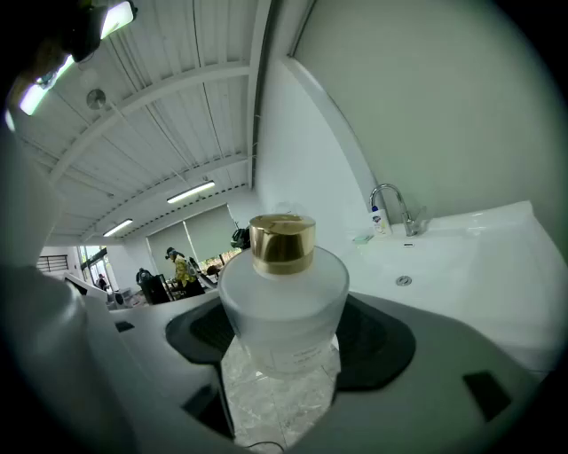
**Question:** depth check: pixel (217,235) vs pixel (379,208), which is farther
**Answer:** Pixel (217,235).

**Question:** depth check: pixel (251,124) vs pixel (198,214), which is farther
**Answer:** Pixel (198,214).

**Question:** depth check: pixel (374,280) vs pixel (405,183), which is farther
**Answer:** Pixel (405,183).

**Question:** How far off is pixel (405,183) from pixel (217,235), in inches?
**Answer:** 182 inches.

